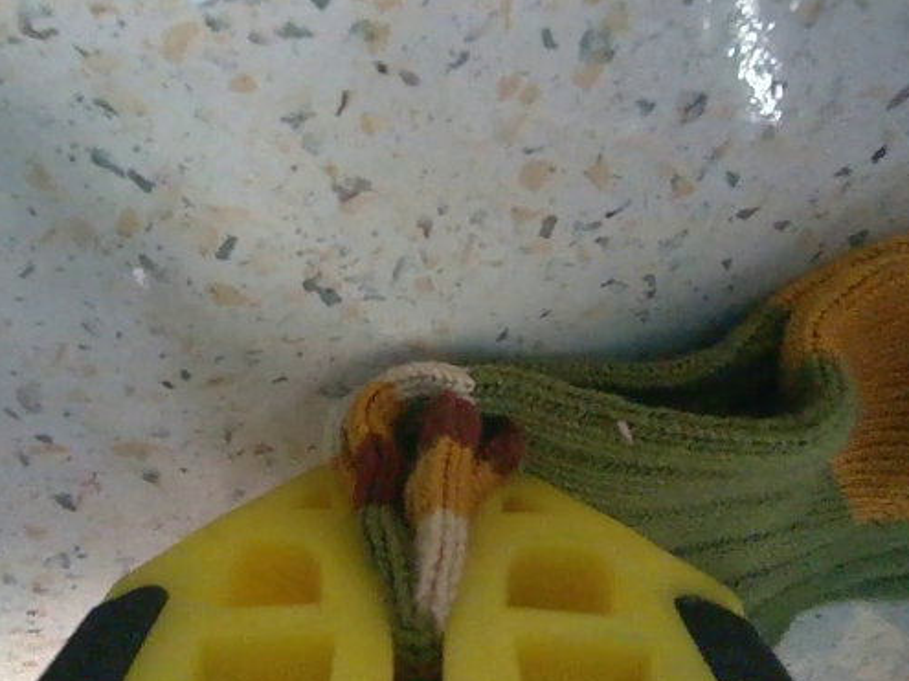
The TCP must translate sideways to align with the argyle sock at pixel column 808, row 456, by 4.8 cm to the right.
